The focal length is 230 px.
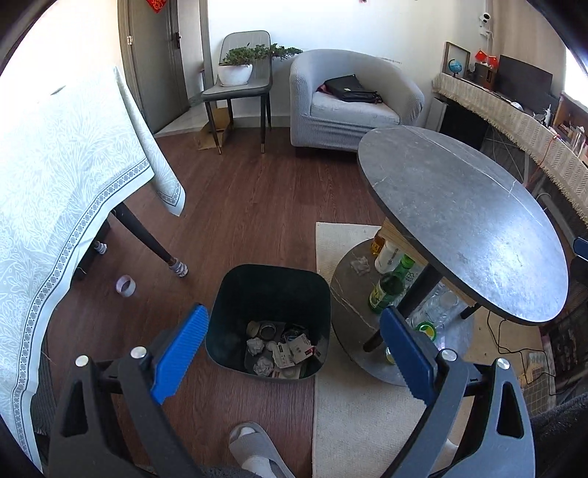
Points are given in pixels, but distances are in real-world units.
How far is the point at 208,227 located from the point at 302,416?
79.5 cm

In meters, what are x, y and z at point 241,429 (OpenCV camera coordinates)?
(-0.132, 0.482, 0.427)

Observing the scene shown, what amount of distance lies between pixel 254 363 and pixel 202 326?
54.9 centimetres

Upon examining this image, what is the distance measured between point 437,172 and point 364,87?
1.270m

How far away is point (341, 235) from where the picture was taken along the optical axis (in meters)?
0.889

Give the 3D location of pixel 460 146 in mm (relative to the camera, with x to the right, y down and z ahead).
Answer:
(402, -232, 391)

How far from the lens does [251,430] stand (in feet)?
1.398

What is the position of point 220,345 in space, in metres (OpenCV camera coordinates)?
(-0.150, 0.213, 0.422)

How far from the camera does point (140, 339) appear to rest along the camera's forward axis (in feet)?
1.946

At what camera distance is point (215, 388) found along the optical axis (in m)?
0.523

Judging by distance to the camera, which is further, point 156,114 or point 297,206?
point 156,114

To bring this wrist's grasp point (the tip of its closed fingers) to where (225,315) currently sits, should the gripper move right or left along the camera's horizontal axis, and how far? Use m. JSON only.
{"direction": "left", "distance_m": 0.145}

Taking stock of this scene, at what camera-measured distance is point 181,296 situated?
2.332 ft

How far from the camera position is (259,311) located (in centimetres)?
61.0

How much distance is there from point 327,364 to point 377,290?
270 millimetres

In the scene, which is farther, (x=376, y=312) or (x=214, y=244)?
(x=214, y=244)

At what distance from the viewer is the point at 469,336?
1.553 feet

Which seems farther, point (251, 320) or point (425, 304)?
point (251, 320)

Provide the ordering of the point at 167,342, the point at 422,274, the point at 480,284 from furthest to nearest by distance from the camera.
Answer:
the point at 422,274, the point at 480,284, the point at 167,342

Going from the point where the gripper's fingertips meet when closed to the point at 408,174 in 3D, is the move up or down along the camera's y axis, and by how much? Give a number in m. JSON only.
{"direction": "up", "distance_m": 0.131}

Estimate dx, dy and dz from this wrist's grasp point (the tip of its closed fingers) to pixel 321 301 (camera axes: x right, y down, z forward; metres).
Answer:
(0.066, 0.094, 0.358)

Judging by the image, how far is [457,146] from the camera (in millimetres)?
388

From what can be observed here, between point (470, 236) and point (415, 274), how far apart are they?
233 millimetres

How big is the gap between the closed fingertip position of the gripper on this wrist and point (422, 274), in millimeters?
220

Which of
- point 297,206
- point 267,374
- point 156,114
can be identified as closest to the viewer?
point 267,374

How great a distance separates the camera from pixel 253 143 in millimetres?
1434

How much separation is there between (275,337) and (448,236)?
0.547 meters
